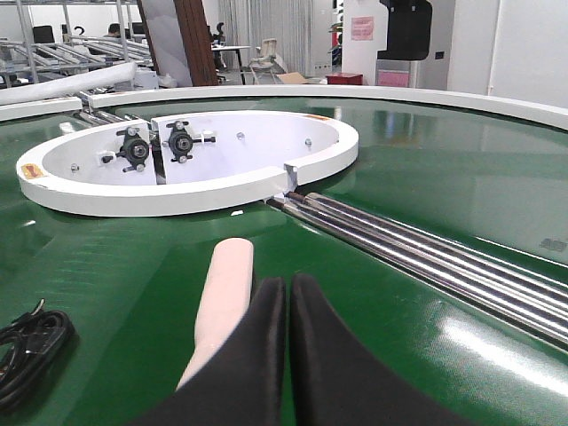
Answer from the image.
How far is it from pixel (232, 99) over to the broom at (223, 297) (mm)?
1384 mm
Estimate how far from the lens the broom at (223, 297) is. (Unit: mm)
334 mm
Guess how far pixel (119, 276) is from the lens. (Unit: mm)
478 mm
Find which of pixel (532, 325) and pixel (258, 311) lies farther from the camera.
pixel (532, 325)
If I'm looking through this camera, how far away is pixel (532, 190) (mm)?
677 mm
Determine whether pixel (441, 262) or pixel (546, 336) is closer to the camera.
pixel (546, 336)
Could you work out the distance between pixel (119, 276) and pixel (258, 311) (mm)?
423 mm
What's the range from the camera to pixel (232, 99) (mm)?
1636 mm
